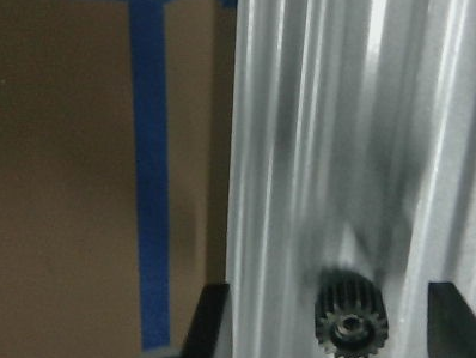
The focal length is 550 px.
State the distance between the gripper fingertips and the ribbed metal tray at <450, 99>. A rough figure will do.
Something like 7 centimetres.
